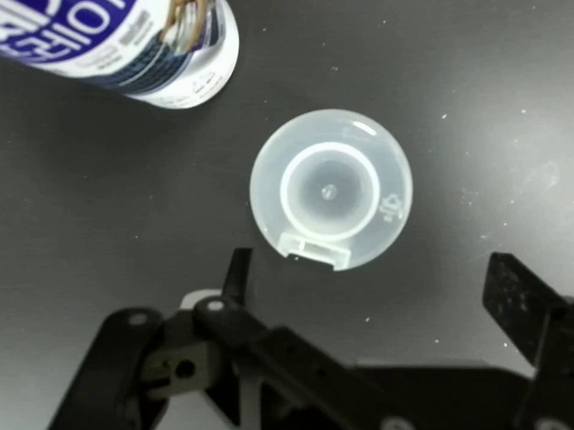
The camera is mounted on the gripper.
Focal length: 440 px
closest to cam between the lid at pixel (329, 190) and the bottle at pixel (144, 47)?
the bottle
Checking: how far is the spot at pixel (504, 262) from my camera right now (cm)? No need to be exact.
approx. 15 centimetres
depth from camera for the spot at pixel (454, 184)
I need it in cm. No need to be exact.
approx. 21 centimetres
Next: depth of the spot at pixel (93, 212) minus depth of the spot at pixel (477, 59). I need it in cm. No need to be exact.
approx. 3 centimetres
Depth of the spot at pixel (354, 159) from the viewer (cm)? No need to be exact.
approx. 21 centimetres
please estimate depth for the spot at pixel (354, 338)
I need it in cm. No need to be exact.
approx. 22 centimetres
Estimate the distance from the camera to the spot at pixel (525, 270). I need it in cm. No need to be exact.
approx. 14 centimetres
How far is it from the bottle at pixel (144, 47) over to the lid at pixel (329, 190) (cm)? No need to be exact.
approx. 11 centimetres
